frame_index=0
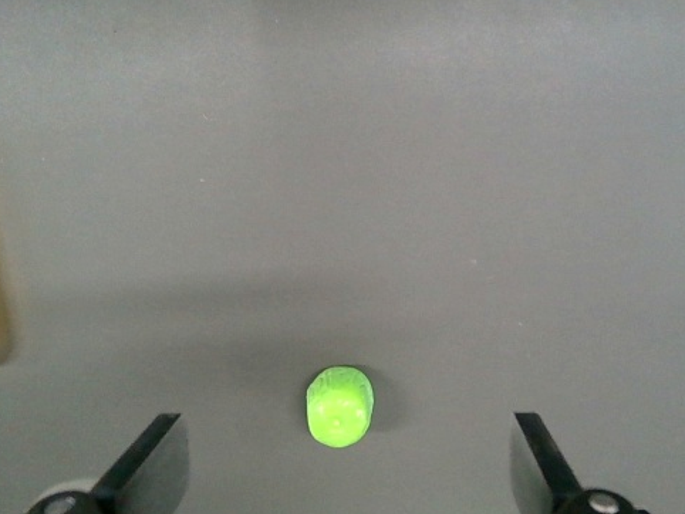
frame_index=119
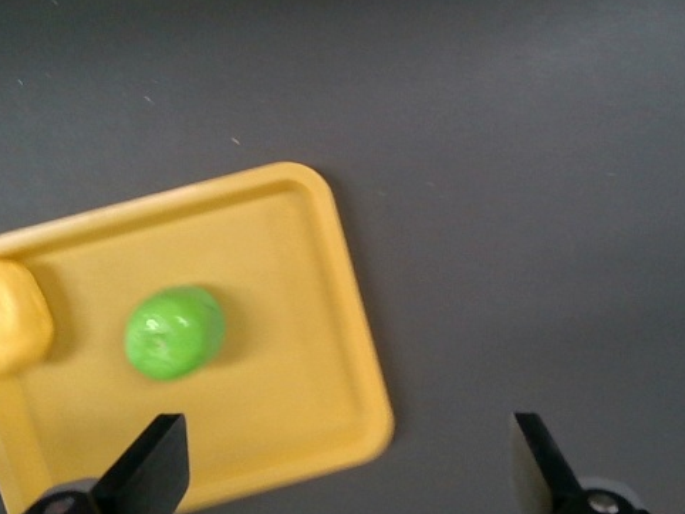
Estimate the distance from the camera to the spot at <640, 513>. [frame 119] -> 10.2 cm.
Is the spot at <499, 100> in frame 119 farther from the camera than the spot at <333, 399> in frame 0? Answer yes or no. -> No.
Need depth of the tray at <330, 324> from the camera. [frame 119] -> 49.8 cm.
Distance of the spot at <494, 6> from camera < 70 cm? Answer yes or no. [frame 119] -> Yes.
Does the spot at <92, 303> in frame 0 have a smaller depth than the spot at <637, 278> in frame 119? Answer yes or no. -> No.
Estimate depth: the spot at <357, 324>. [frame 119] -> 47.5 cm.
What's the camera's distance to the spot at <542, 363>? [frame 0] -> 59.7 cm.
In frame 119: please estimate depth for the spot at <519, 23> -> 47.0 cm.
